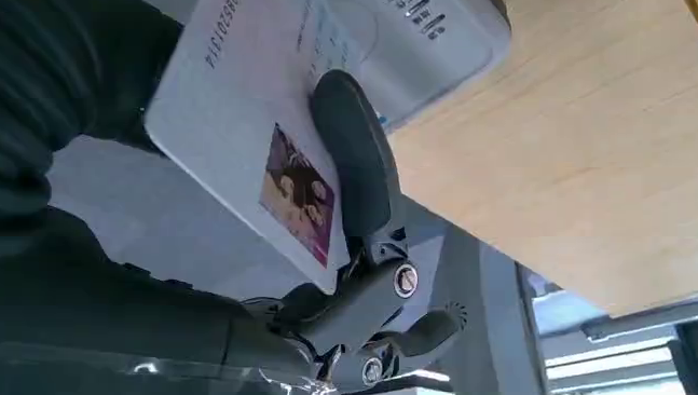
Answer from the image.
Which sits in front relative to the camera, pixel [481, 16] or pixel [489, 105]? Format: JSON

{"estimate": "pixel [481, 16]"}

which is deeper pixel [467, 205] or pixel [366, 57]
Format: JSON

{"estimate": "pixel [467, 205]"}

What's the as-the-crow-flies distance from pixel [467, 205] to pixel [497, 142] (inches)? Format: JSON

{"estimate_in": 2.5}

Seen from the camera, which is farther off, pixel [497, 142] or pixel [480, 295]? Format: JSON

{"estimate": "pixel [480, 295]"}

From where this photo was taken, how far away is pixel [643, 294] (inches)? Format: JSON

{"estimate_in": 17.4}

